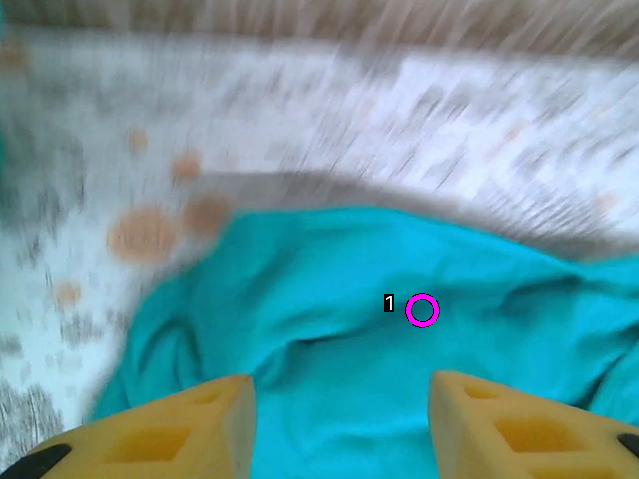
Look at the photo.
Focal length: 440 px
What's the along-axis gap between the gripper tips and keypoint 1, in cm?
16.0
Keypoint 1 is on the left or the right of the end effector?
right
